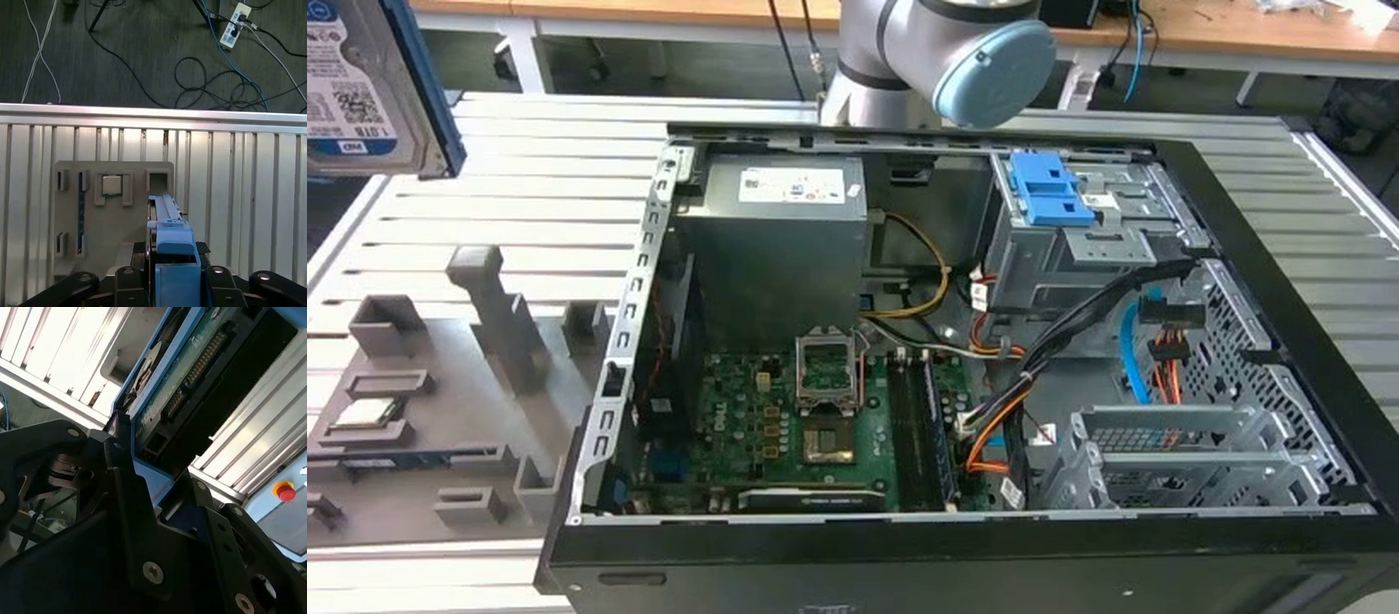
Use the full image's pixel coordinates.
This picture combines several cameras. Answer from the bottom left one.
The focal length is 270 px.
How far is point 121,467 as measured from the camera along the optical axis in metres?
0.10

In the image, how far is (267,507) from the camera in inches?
21.42

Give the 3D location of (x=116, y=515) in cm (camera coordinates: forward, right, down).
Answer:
(7.9, -1.1, 1.6)

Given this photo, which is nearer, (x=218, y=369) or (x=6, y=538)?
(x=6, y=538)

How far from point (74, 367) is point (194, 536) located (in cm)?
38.3

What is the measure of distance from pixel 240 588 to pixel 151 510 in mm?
32

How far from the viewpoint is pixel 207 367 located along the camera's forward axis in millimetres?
114

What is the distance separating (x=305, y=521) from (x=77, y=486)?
1.928ft

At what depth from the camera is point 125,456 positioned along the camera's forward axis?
110 mm

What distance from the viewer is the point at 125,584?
6.2 cm

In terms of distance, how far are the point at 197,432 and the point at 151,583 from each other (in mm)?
77

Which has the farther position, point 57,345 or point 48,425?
point 57,345

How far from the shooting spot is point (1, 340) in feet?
1.25

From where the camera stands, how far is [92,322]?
0.38 metres

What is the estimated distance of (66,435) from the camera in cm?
10.3

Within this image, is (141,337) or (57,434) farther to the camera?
(141,337)

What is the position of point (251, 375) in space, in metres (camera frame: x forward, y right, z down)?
(0.112, 0.039, -0.034)
